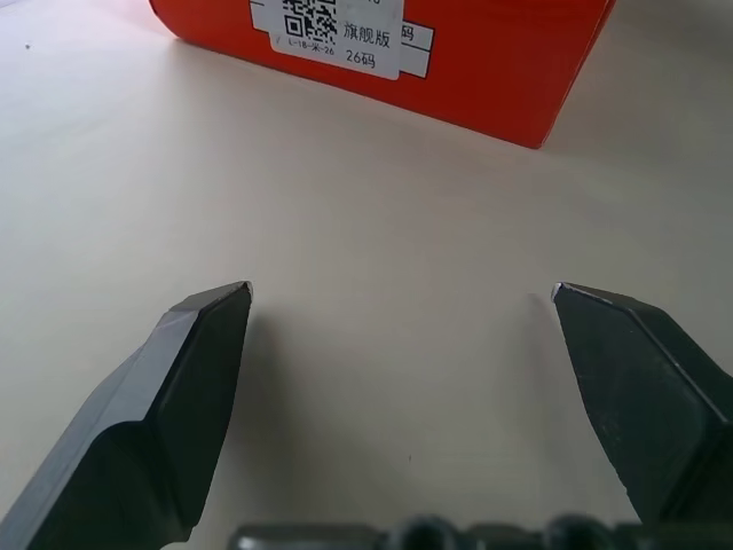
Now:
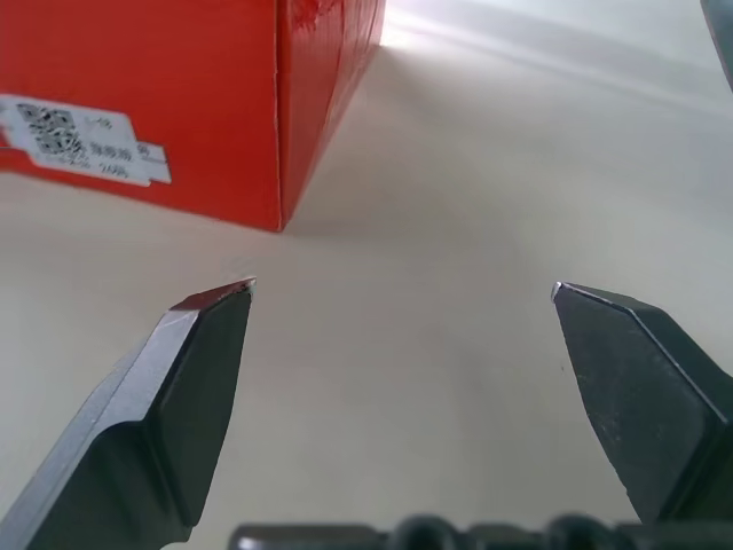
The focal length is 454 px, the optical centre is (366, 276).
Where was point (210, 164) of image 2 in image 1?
[484, 54]
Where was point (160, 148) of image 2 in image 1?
[430, 31]
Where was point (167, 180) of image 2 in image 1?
[421, 74]
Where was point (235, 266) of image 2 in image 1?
[490, 177]
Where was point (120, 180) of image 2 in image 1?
[364, 71]
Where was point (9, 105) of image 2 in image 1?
out of view
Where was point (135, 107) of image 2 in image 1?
out of view
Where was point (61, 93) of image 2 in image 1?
out of view
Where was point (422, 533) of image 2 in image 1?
on the gripper
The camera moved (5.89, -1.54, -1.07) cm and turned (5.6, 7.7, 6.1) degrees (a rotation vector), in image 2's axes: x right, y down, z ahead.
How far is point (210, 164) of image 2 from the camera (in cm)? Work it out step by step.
Match in image 1: (484, 54)
Lens distortion: small
With the camera's turn undone = (484, 54) rotated by (-5.6, -7.7, -6.1) degrees = (397, 103)
Parallax in x = 397 - 210 = 187 px
Pixels from centre = 397 - 366 = 31 px
Depth = (focal length · move right - pixels from centre · move ahead) / parallax = (454 · 5.89 - 31 · (-1.07)) / 187 = (2674.06 - (-33.17)) / 187 = 2707.23 / 187 = 14.5 cm
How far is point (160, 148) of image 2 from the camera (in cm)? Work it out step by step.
Match in image 1: (430, 31)
Lens distortion: small
With the camera's turn undone = (430, 31) rotated by (-5.6, -7.7, -6.1) degrees = (344, 85)
Parallax in x = 344 - 160 = 184 px
Pixels from centre = 344 - 366 = -22 px
Depth = (focal length · move right - pixels from centre · move ahead) / parallax = (454 · 5.89 - (-22) · (-1.07)) / 184 = (2674.06 - 23.54) / 184 = 2650.52 / 184 = 14.4 cm
